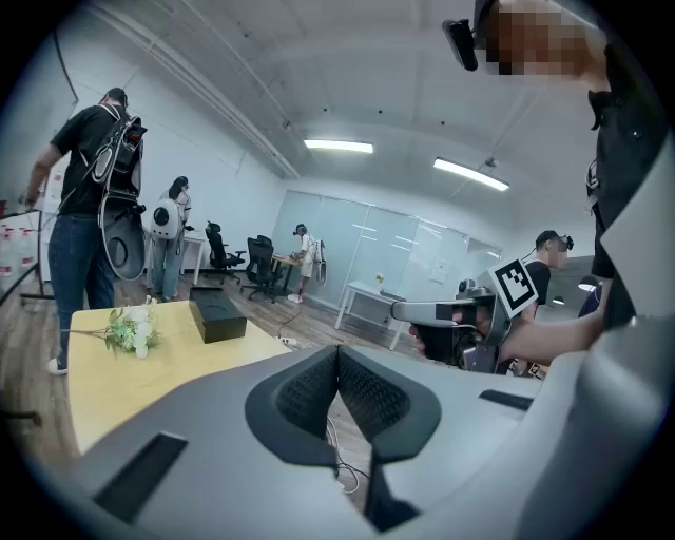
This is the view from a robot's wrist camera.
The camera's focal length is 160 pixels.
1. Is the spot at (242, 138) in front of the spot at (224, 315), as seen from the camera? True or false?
False.
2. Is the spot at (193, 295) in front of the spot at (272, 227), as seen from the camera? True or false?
True.
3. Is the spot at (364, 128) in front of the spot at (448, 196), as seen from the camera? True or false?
True.
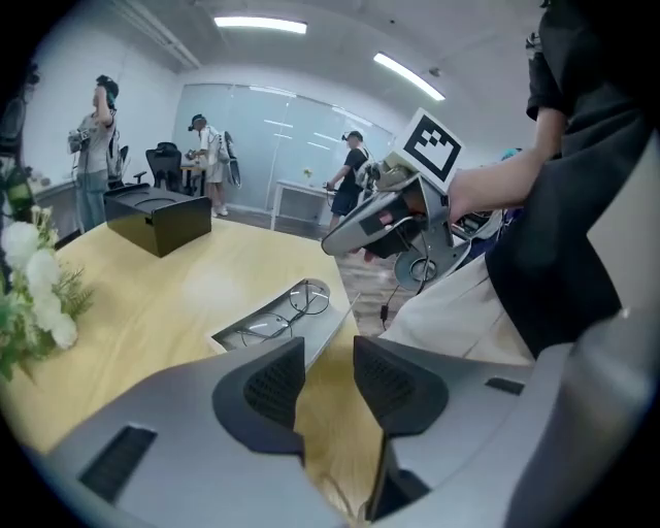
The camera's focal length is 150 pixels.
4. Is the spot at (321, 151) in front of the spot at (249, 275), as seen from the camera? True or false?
False.
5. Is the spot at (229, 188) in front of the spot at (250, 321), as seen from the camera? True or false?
False.
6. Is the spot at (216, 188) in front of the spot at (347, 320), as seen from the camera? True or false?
False.
